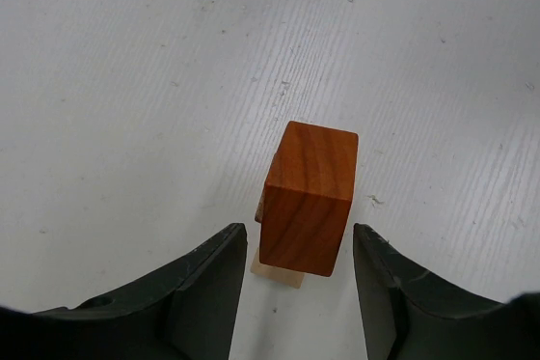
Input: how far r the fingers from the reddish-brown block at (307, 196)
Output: 30 millimeters.
